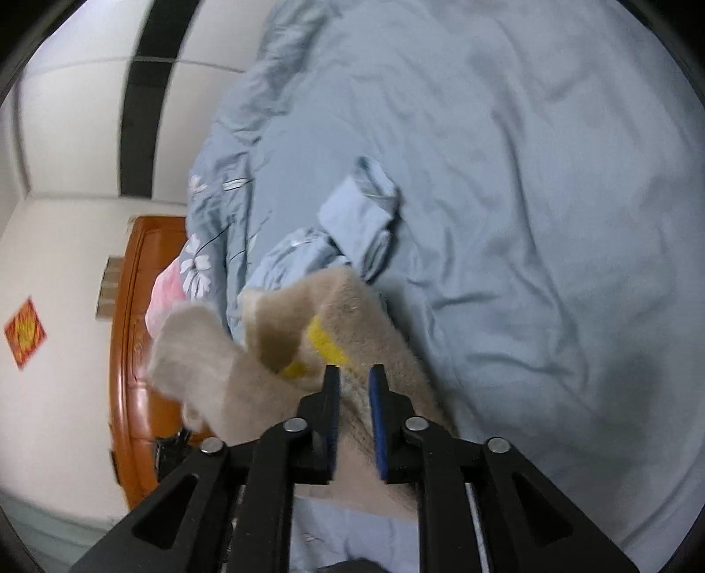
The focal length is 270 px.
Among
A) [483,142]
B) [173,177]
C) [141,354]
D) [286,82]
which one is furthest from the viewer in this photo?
[173,177]

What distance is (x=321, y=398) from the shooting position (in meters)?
0.09

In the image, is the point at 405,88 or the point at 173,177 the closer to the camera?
the point at 405,88

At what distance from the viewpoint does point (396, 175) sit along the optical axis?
7.25 inches

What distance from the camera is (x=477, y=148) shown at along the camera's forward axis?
0.409ft

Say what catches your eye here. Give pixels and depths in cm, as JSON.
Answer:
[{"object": "orange wooden headboard", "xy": [131, 352], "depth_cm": 100.5}, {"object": "crumpled light blue garment", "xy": [352, 220], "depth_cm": 20.4}, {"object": "bed cover", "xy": [528, 220], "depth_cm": 10.8}]

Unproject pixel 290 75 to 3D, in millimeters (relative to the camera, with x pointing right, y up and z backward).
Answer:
(-133, 496, -429)

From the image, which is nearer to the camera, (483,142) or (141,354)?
(483,142)

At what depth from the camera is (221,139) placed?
592 mm

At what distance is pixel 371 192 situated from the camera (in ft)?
0.62

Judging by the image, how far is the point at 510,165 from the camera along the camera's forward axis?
111 mm

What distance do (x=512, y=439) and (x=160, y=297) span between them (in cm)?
89.0

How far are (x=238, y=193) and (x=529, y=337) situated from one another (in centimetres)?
63.2

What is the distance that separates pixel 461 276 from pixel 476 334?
0.111 feet

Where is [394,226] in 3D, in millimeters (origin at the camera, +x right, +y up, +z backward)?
(31, 53, -187)

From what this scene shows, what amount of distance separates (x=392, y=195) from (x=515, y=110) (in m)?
0.10

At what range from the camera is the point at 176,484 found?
4.7 cm

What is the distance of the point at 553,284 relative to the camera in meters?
0.10
